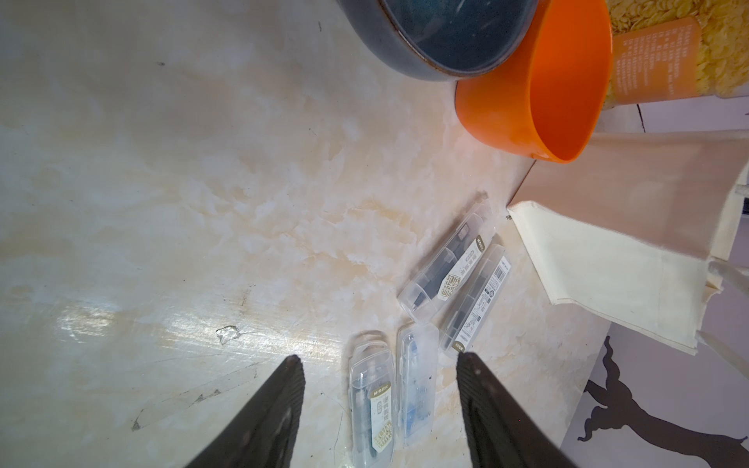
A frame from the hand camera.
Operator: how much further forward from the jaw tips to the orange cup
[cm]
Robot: 12.1 centimetres
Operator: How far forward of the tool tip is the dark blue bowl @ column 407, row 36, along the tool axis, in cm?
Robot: 8.6 centimetres
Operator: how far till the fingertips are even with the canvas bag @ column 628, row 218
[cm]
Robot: 14.4 centimetres
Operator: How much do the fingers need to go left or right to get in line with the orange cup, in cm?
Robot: Right: 9.8 centimetres
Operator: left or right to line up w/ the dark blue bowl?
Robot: Right
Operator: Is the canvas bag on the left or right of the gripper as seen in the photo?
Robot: Right
